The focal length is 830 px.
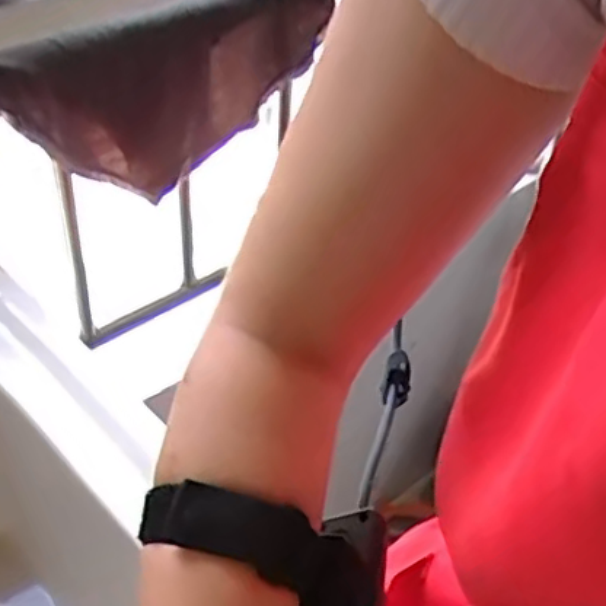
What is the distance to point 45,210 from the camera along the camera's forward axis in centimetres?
91.0

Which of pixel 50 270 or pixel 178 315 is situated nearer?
pixel 178 315

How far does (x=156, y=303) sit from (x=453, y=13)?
26.42 inches

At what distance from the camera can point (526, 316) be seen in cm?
26.4

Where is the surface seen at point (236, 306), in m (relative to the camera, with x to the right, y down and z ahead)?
(-0.025, 0.001, 0.317)

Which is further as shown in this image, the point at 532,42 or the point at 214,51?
the point at 214,51

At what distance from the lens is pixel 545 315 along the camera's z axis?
252 millimetres

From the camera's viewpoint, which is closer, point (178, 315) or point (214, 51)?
point (214, 51)

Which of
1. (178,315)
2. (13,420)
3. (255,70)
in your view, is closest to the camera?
(13,420)

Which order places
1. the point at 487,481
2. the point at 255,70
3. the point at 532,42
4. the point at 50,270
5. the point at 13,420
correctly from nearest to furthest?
the point at 532,42, the point at 487,481, the point at 13,420, the point at 255,70, the point at 50,270

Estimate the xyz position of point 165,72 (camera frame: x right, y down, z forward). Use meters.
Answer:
(-0.120, -0.200, 0.730)

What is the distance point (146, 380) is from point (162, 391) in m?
0.021

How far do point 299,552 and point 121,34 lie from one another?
520 mm

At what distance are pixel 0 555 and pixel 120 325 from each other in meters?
0.287

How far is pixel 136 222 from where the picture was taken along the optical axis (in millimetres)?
758

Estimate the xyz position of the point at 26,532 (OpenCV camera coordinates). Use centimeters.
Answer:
(-21.6, 18.0, 63.6)

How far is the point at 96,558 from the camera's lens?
677 millimetres

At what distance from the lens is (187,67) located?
741mm

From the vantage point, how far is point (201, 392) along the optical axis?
0.318 m

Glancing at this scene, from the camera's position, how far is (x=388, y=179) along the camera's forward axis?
27.4cm

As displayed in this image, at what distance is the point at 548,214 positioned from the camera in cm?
25.1

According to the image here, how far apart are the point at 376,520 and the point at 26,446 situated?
0.353 metres

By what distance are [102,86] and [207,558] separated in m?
0.503
